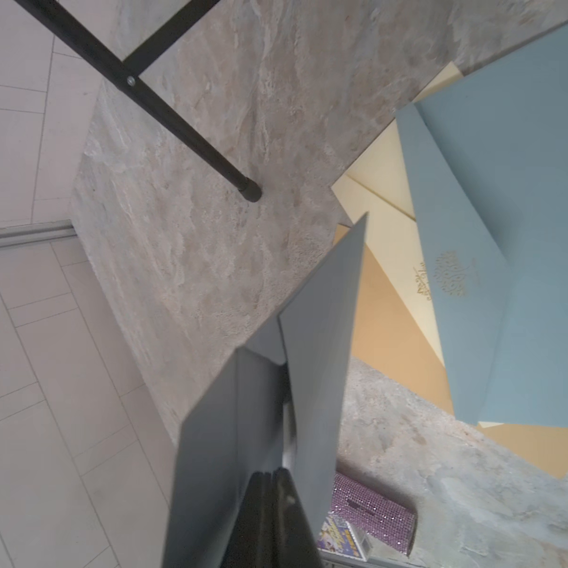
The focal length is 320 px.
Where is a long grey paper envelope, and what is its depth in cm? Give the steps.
Pixel: (534, 128)
Edges: (512, 53), (553, 425)
Apparent span = sqrt((553 - 512)^2 + (425 - 53)^2) = 374 px
Real span ≈ 22.8 cm
Depth = focal length * real span / apparent span = 320 * 22.8 / 374 = 19.5 cm
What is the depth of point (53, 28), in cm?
16.7
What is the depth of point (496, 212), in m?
0.21
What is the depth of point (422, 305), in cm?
26.3
